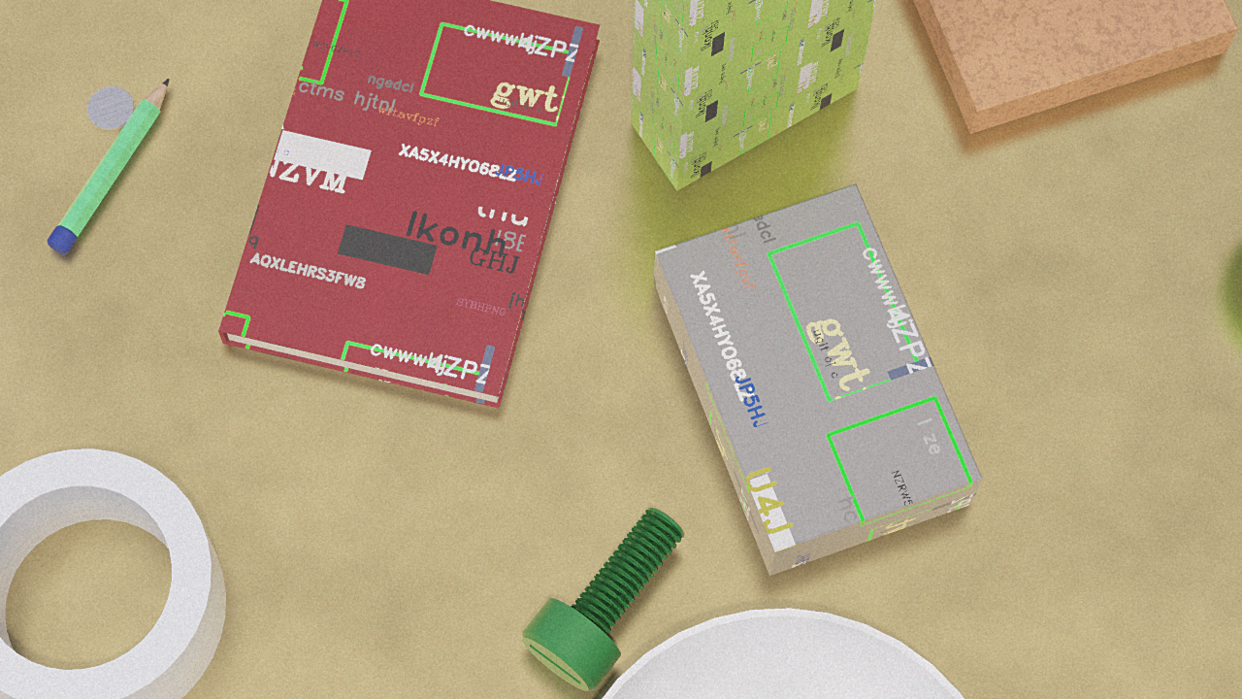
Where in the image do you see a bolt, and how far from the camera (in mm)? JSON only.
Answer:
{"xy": [602, 604], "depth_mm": 1122}

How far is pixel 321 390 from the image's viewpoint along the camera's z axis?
1180mm

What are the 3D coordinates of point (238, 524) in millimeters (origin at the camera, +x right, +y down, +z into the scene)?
(-161, 74, 1159)

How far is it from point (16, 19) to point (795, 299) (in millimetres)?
376

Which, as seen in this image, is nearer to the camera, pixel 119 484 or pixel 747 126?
pixel 119 484

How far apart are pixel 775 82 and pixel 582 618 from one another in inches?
9.54

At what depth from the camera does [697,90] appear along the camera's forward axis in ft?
3.69

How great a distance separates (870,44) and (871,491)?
0.23 metres

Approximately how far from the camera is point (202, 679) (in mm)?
1137

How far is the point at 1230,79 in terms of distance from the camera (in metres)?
1.23

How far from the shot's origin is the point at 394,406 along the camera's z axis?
3.865 ft

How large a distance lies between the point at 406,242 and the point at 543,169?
0.07m

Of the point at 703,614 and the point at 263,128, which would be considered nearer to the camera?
the point at 703,614

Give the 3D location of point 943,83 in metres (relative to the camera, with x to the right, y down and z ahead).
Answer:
(0.144, -0.119, 1.232)

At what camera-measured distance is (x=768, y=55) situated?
3.726ft

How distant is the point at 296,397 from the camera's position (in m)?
1.18

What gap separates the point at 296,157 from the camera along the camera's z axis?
1199 mm
